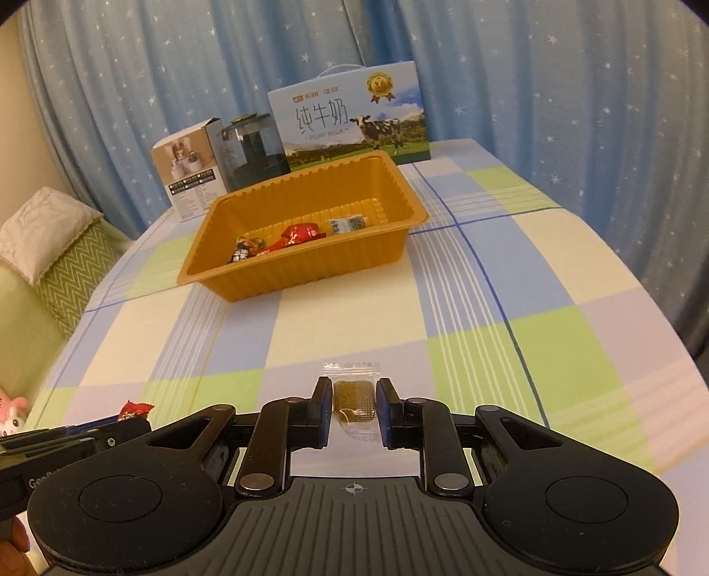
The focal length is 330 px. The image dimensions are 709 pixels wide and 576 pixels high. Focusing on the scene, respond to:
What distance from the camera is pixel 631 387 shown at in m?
0.185

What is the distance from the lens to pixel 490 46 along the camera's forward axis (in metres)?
0.531

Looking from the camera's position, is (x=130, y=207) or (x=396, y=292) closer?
(x=396, y=292)

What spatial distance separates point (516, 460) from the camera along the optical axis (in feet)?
0.195

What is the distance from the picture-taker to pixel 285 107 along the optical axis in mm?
519

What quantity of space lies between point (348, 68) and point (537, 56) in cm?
44.9

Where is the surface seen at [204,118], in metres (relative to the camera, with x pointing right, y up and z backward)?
(-0.468, 0.589, -0.834)

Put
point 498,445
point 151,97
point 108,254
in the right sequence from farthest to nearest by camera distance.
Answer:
point 108,254, point 151,97, point 498,445

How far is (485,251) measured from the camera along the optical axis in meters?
0.350

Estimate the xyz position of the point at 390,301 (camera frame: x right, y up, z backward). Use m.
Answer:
(0.035, 0.005, -0.323)

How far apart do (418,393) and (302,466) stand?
101mm

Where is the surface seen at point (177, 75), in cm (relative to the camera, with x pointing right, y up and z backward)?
(-55.2, 72.1, -73.4)

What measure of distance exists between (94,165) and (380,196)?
1.394 meters

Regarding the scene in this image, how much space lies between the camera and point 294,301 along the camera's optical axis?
0.354m

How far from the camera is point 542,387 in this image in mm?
214

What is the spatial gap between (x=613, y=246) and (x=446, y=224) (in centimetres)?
85.7

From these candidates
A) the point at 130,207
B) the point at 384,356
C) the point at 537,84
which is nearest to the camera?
the point at 384,356

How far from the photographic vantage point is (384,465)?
0.203m

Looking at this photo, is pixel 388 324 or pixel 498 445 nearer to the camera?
pixel 498 445

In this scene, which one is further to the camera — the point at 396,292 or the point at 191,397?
the point at 396,292

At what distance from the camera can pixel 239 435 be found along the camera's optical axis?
8.5cm

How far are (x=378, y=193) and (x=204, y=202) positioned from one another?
1.281 feet

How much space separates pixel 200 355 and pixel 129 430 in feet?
0.568
